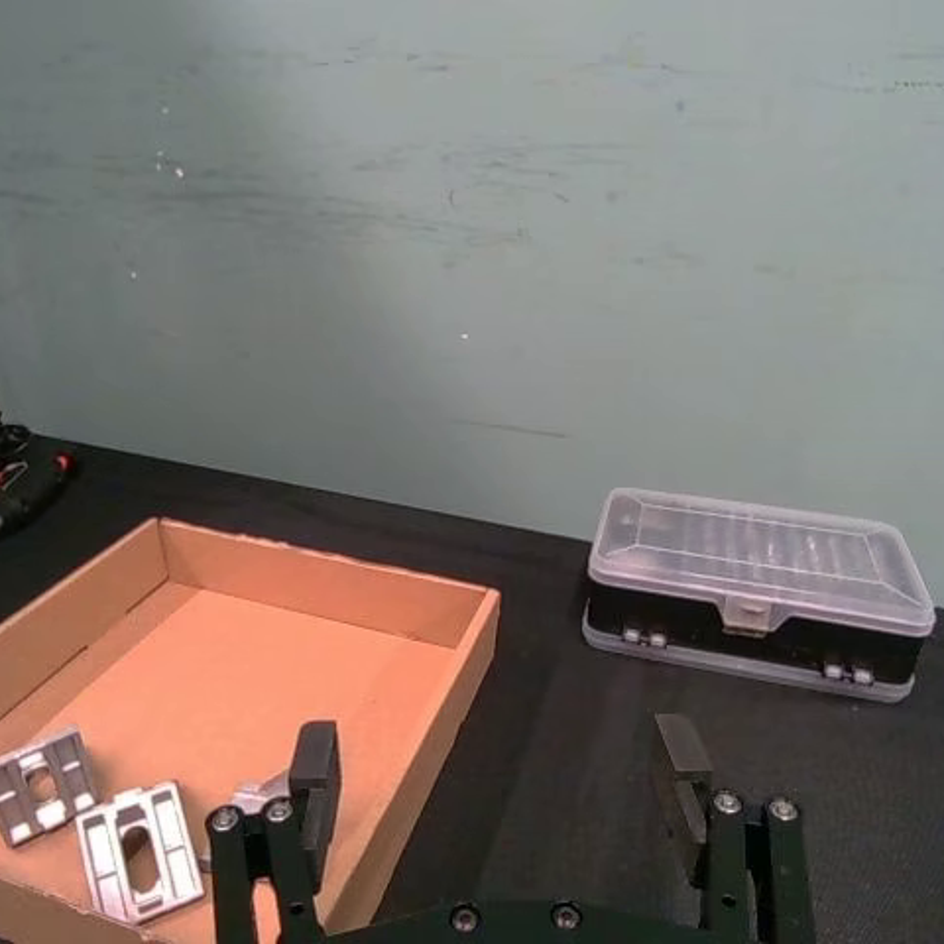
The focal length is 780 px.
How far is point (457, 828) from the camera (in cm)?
29.7
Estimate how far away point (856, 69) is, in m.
0.555
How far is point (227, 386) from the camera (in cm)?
89.9
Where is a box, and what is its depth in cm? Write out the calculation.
Position in the image: (760, 590)
Edges: (591, 559), (932, 621)
Span in the image = √((932 − 591)² + (621 − 559)²) = 347 px
Actual span ≈ 15.3 cm
Depth = focal length × actual span ÷ span in the image = 780 × 15.3 ÷ 347 = 34.4 cm
